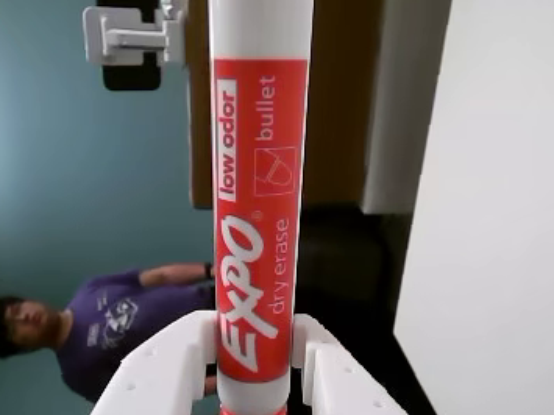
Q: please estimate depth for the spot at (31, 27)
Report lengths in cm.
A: 319.2 centimetres
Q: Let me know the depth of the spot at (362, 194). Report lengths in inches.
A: 32.4 inches
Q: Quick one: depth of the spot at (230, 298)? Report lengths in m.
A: 0.137 metres
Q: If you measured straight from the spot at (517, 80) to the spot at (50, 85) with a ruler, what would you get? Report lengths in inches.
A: 133.2 inches
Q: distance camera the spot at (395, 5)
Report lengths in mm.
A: 722 millimetres
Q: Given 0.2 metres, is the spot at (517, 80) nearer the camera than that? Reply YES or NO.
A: NO
